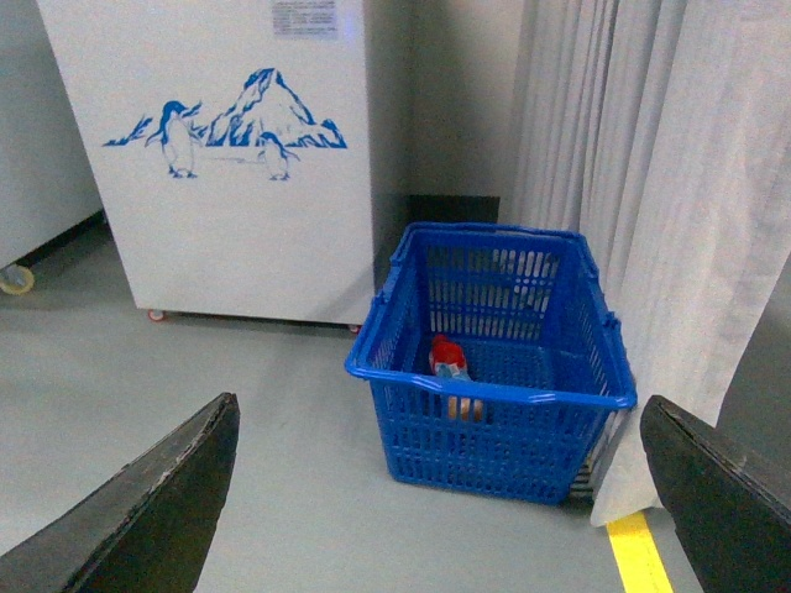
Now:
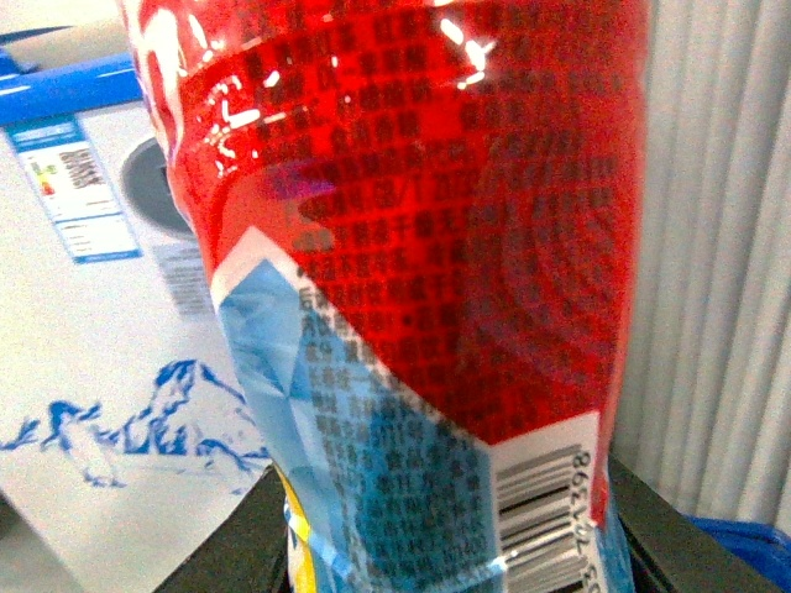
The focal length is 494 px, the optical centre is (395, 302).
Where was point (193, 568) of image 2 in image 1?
on the gripper
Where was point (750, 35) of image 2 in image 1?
out of view
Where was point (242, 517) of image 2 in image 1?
on the gripper
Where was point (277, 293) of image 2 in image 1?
out of view
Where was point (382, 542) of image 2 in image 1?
out of view
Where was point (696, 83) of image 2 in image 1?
out of view
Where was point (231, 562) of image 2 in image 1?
on the gripper
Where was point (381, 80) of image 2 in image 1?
out of view
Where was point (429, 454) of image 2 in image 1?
out of view
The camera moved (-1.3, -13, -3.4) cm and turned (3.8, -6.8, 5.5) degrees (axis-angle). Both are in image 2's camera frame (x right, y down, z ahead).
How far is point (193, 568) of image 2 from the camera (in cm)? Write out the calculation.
In image 1: it moves with the camera, so can't triangulate
Estimated depth ≈ 6.2 cm
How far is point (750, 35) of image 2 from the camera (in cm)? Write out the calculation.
In image 1: out of view, so can't triangulate
Estimated depth ≈ 41.7 cm
